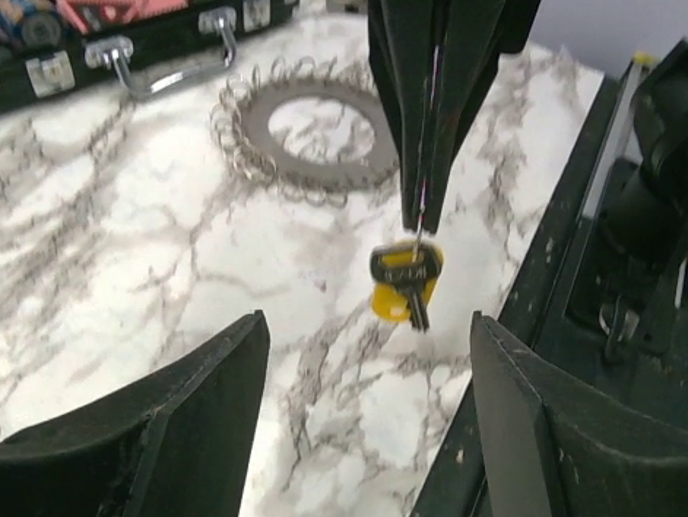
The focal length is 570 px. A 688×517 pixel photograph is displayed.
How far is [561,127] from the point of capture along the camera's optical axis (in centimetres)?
51.6

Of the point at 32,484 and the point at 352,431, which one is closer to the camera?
the point at 32,484

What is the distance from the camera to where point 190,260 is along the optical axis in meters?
0.364

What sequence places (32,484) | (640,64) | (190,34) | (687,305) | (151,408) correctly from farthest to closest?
(640,64) → (190,34) → (687,305) → (151,408) → (32,484)

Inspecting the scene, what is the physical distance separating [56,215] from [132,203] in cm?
4.5

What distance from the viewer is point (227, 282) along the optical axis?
357mm

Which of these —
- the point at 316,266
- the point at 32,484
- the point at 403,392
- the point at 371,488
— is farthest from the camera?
the point at 316,266

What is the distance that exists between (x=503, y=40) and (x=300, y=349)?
0.202m

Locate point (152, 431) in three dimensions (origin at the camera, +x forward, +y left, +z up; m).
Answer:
(0.081, 0.026, -0.024)

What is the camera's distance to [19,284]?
1.106ft

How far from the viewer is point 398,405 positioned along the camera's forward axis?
1.051 feet

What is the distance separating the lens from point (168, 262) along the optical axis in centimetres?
36.1

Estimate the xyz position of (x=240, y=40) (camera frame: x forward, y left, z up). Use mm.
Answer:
(522, 93, 196)

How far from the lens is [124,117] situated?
43.8 centimetres

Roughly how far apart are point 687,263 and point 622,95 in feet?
0.743

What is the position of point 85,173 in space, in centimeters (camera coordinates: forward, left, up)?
(39.7, 17.3, 5.7)

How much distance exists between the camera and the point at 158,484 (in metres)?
0.083

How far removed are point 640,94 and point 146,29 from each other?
361mm

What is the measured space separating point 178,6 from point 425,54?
1.295ft

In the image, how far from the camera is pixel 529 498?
87 millimetres

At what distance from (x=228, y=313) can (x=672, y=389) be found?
0.282 metres

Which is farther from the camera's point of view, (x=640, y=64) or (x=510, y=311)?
(x=640, y=64)

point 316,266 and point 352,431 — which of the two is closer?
point 352,431
